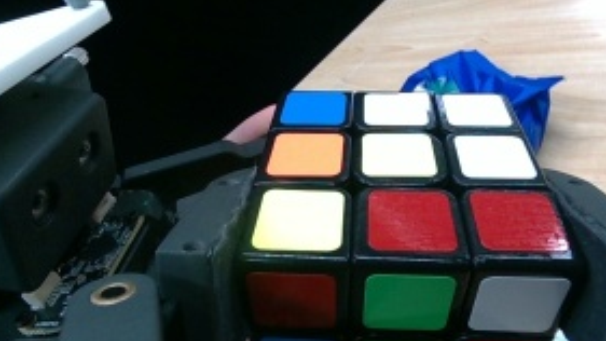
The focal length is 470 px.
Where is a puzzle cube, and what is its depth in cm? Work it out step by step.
Pixel: (402, 238)
Edge pixels: (238, 252), (562, 218)
Span in pixels = √((562 - 238)² + (252 - 218)²) = 326 px
Physical span ≈ 5.0 cm
Depth = focal length · physical span / span in pixels = 470 · 5.0 / 326 = 7.2 cm
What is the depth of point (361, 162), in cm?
8.1
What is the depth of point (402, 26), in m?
0.503
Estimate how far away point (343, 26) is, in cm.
127.5
